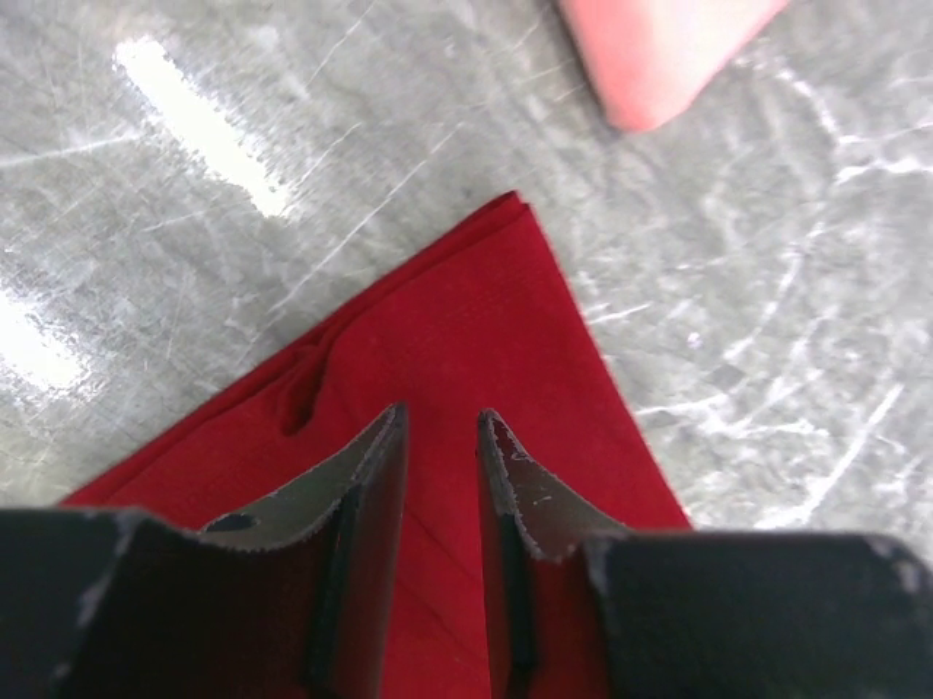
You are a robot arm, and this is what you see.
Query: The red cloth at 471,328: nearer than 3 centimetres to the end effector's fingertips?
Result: no
